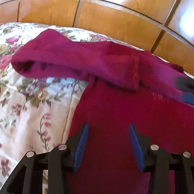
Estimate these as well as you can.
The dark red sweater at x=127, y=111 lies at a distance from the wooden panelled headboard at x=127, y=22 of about 44.6 cm.
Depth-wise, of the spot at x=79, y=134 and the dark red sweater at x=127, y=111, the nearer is the spot at x=79, y=134.
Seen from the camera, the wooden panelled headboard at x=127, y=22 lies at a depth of 41.2 cm.
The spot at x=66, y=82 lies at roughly 18.6 cm from the camera.
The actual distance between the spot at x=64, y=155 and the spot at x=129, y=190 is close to 8.2 cm.
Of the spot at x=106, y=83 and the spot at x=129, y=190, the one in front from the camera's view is the spot at x=129, y=190.
